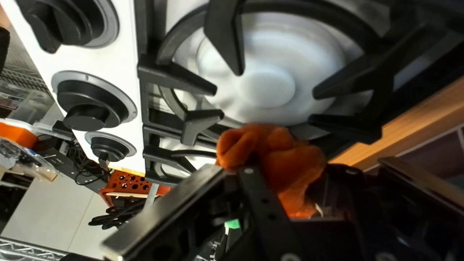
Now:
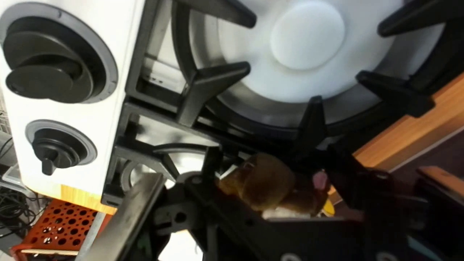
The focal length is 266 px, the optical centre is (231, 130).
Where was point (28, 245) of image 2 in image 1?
[111, 189]
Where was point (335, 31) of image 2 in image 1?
[285, 88]
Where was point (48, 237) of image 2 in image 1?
[124, 183]
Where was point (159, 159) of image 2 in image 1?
[176, 161]
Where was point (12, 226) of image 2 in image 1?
[97, 174]
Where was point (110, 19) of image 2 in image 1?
[120, 77]
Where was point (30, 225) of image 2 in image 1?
[110, 173]
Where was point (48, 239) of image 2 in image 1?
[124, 184]
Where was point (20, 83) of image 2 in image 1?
[71, 124]
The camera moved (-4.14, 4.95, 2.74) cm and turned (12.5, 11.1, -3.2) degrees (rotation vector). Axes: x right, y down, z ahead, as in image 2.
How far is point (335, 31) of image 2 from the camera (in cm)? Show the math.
In image 1: (285, 88)
Lens distortion: small
Corrected for the turn = (285, 88) rotated by (-12.5, -11.1, 3.2) degrees = (233, 148)
Shift in y = 148 − 31 = 117 px
Pixels from centre = 148 − 130 = 18 px
Depth = (focal length × move down − pixels from centre × move ahead) ÷ shift = (266 × 4.95 − 18 × 2.74) ÷ 117 = (1316.7 − 49.32) ÷ 117 = 1267.38 ÷ 117 = 10.8 cm
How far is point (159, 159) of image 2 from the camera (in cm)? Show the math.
In image 1: (176, 161)
Lens distortion: small
Corrected for the turn = (176, 161) rotated by (-12.5, -11.1, 3.2) degrees = (111, 222)
Shift in y = 222 − 159 = 63 px
Pixels from centre = 222 − 130 = 92 px
Depth = (focal length × move down − pixels from centre × move ahead) ÷ shift = (266 × 4.95 − 92 × 2.74) ÷ 63 = (1316.7 − 252.08) ÷ 63 = 1064.62 ÷ 63 = 16.9 cm
